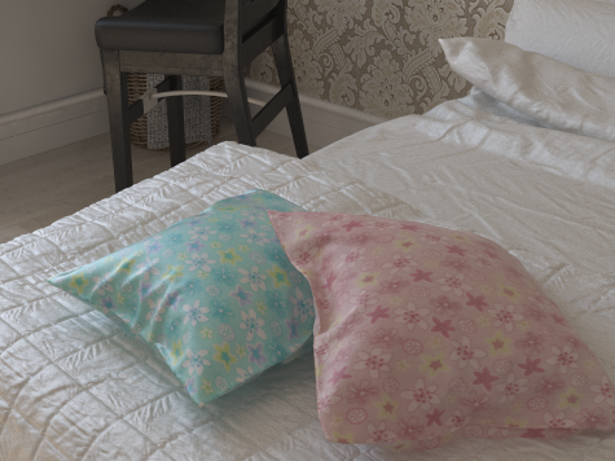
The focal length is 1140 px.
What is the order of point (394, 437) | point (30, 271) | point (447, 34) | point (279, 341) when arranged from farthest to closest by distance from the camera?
point (447, 34) → point (30, 271) → point (279, 341) → point (394, 437)

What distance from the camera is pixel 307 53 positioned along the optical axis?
11.7 feet

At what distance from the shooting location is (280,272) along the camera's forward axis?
148 centimetres

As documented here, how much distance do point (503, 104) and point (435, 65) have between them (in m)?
0.78

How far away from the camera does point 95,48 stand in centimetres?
370

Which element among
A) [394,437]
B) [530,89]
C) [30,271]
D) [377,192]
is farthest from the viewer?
[530,89]

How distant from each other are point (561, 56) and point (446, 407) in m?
1.32

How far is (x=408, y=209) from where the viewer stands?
6.10 feet

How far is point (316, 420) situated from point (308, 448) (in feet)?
0.18

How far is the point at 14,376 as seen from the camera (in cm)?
152

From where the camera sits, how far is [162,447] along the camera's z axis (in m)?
1.35

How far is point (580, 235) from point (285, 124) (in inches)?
76.6

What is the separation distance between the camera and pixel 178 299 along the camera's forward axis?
145 cm

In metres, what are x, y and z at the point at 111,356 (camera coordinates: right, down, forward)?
(-0.25, 0.16, 1.52)

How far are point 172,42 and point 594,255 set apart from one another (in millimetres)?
1359

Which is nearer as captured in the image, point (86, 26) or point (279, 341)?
point (279, 341)

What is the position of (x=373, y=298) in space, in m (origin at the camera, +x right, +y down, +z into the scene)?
(0.08, 0.08, 1.35)

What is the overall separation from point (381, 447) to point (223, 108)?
272cm

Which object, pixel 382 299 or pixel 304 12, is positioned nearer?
pixel 382 299

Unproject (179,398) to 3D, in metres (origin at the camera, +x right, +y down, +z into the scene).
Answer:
(-0.16, 0.20, 1.43)

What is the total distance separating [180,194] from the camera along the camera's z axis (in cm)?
192

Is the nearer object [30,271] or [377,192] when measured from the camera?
[30,271]

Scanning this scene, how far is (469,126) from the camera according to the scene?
226 cm
